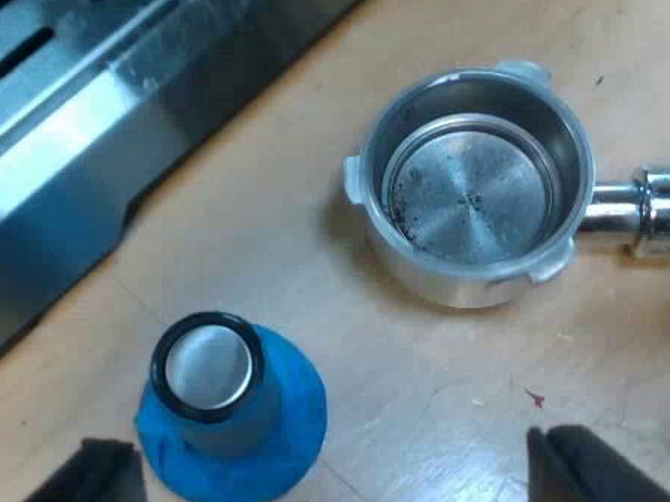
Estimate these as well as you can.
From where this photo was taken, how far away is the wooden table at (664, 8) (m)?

0.304 metres.

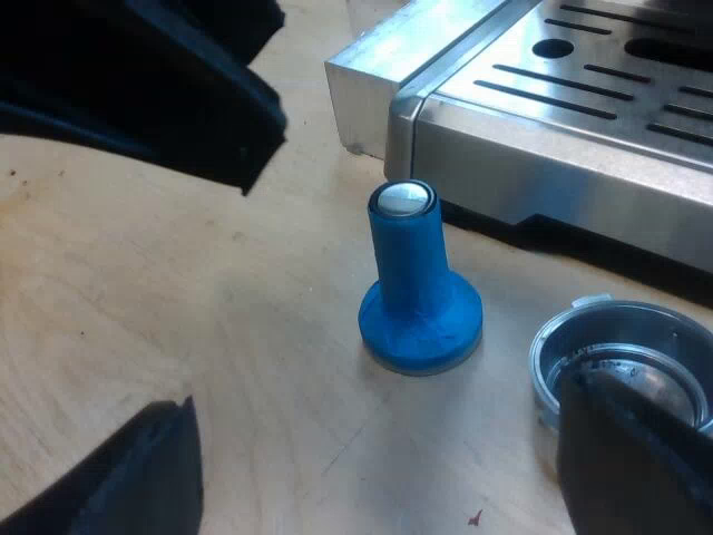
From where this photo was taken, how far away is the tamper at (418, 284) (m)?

0.250 metres.

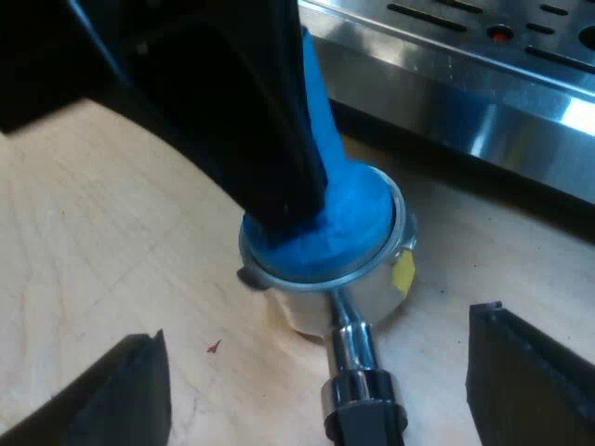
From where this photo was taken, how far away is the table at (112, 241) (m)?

0.251 metres.

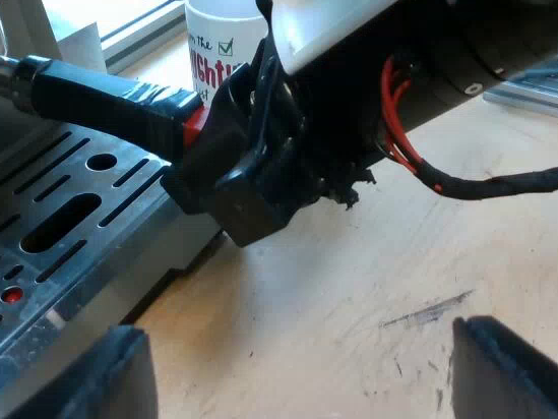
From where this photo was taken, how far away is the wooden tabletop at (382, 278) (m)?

0.407 metres.

